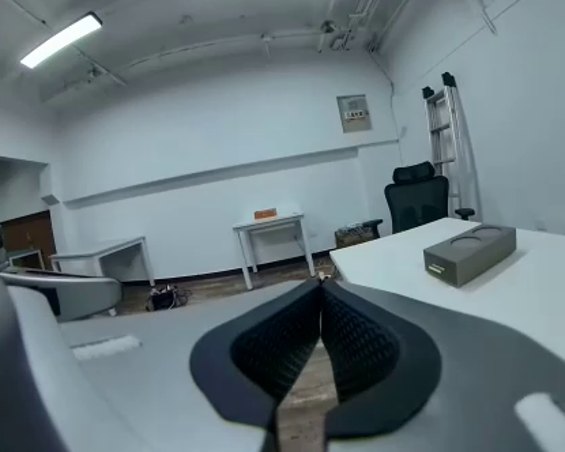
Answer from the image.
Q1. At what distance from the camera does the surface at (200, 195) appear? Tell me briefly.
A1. 282 centimetres or so.

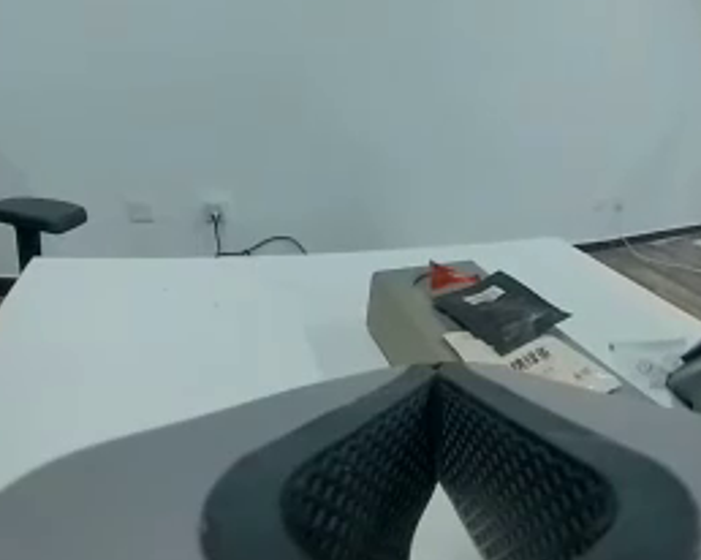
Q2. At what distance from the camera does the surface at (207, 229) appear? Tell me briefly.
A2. 170 centimetres or so.

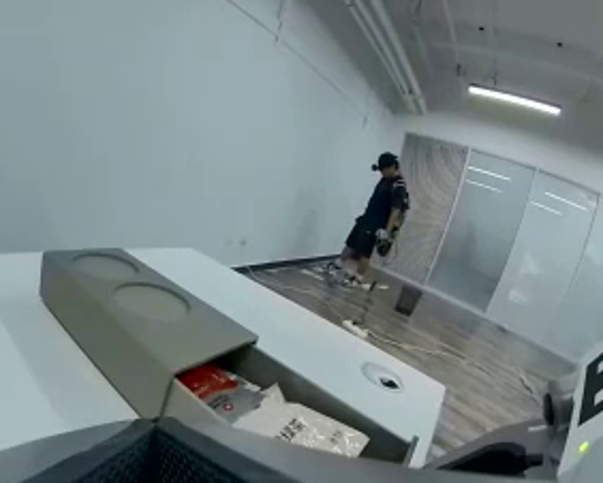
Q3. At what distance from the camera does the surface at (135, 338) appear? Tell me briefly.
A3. 23 centimetres or so.

